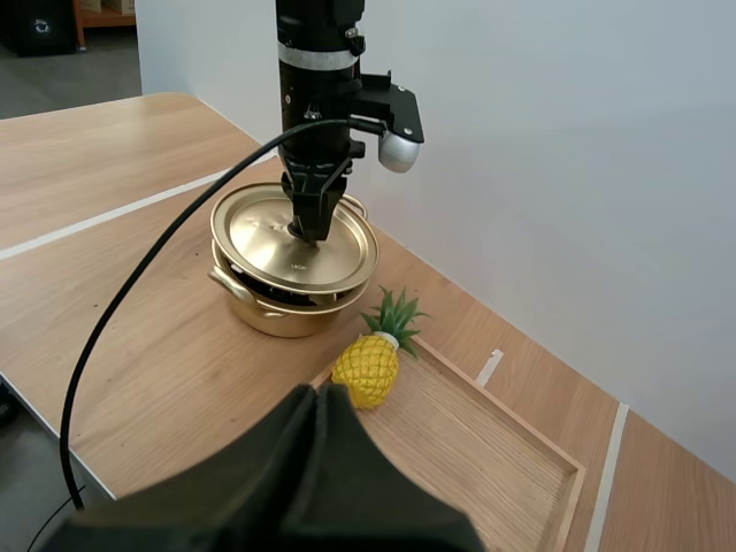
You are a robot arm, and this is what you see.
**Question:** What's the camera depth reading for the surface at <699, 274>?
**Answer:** 17.5 inches

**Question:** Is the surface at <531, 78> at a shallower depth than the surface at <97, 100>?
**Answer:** yes

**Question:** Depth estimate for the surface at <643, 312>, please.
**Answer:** 19.4 inches

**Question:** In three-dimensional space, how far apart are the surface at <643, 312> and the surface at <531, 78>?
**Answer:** 11.1 inches

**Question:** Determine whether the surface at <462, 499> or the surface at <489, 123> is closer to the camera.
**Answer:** the surface at <462, 499>

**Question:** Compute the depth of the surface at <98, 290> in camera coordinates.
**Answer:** 17.3 inches

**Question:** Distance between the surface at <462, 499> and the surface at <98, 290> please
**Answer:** 15.9 inches

